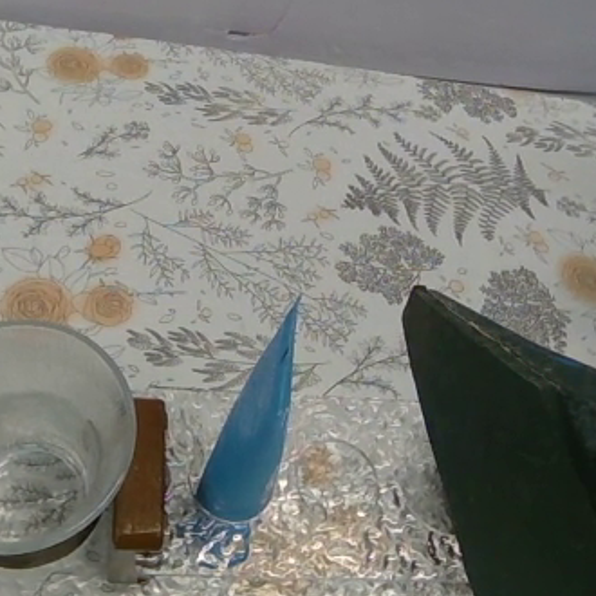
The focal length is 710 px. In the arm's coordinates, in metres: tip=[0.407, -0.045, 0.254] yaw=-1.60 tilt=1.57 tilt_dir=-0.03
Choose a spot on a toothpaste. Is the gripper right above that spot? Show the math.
Toothpaste: pixel (251, 416)
Where the gripper would land: (137, 518)
Offset right in the picture ≈ 0.033 m
Offset up in the picture ≈ 0.020 m
Picture right, in the arm's axes = (cos(yaw), sin(yaw)) = (cos(-1.60), sin(-1.60)) = (-0.029, -1.000)
Picture up, in the arm's axes = (-sin(yaw), cos(yaw)) = (1.000, -0.029)
Move = offset right × picture right + offset up × picture up = 0.033 × (-0.029, -1.000) + 0.020 × (1.000, -0.029) = (0.019, -0.034) m
Target = tip + move = (0.407, -0.045) + (0.019, -0.034) = (0.426, -0.079) m
Length of the move = √(0.019² + (-0.034)²) = 0.039 m
Lined up (within 0.02 m)? 0.039 ≥ 0.02, so no
